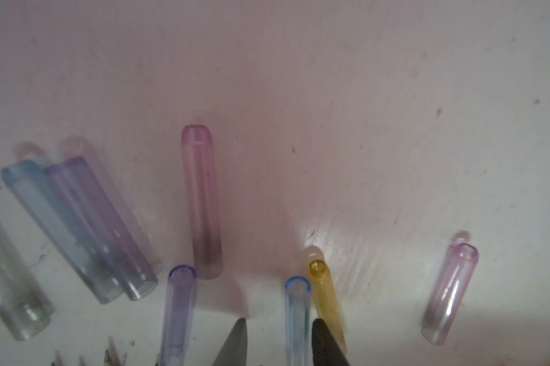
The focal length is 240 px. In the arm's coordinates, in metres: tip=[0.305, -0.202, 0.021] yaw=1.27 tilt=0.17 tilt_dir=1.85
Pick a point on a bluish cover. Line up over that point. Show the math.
Bluish cover: pixel (298, 325)
Where the gripper would land: (276, 314)
Offset right in the picture: about 0.010 m
Offset up in the picture: about -0.008 m
Picture right, in the arm's axes = (cos(yaw), sin(yaw)) = (cos(1.27), sin(1.27)) = (0.296, 0.955)
Picture up, in the arm's axes = (-sin(yaw), cos(yaw)) = (-0.955, 0.296)
Move = offset right * picture right + offset up * picture up = 0.010 * (0.296, 0.955) + (-0.008) * (-0.955, 0.296) = (0.011, 0.007) m
Target = tip + move = (0.305, -0.202) + (0.011, 0.007) = (0.316, -0.195) m
Distance to move = sqrt(0.011^2 + 0.007^2) = 0.013 m
Already lined up (within 0.02 m)? 0.013 < 0.02, so yes
